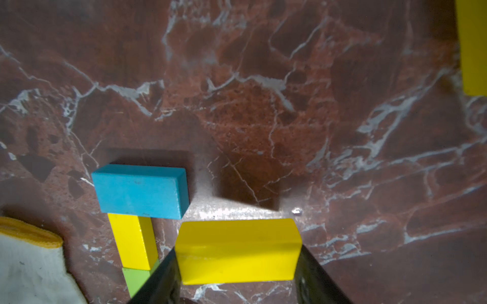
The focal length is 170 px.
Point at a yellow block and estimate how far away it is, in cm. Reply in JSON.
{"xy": [132, 230], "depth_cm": 12.5}
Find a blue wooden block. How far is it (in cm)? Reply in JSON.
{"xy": [136, 190], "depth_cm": 11.1}
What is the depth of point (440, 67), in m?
0.08
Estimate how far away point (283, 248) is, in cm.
8.0
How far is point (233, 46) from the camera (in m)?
0.09
